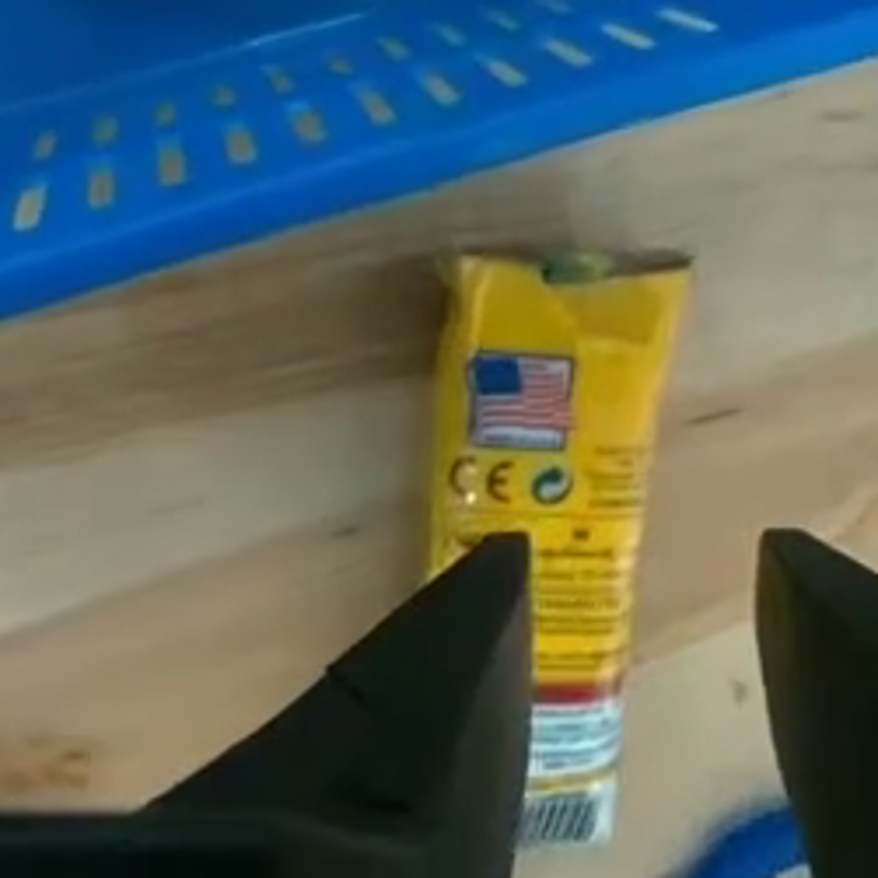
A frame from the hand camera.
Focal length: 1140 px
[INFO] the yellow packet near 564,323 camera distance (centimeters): 14.9
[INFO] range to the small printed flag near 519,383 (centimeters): 14.9
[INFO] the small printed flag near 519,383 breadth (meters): 0.012
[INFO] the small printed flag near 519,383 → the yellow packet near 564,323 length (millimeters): 10
